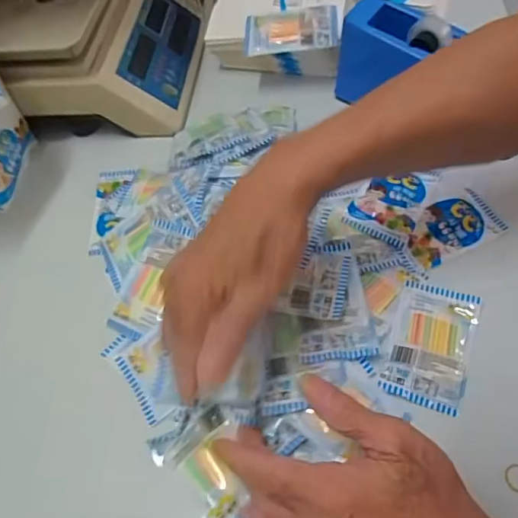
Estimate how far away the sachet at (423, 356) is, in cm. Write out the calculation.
Edge pixels: (446, 289), (413, 403)
True size ≈ 9.4 cm
Size in the image = sqrt((446 - 413)^2 + (403 - 289)^2) = 119 px
Focal length ≈ 510 px
Distance from the camera = focal length * true size / size in the image = 510 * 9.4 / 119 = 40.3 cm
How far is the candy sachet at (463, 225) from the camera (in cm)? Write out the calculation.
Edge pixels: (406, 257), (493, 210)
True size ≈ 8.9 cm
Size in the image = sqrt((493 - 406)^2 + (257 - 210)^2) = 99 px
Distance from the camera = focal length * true size / size in the image = 510 * 8.9 / 99 = 45.8 cm
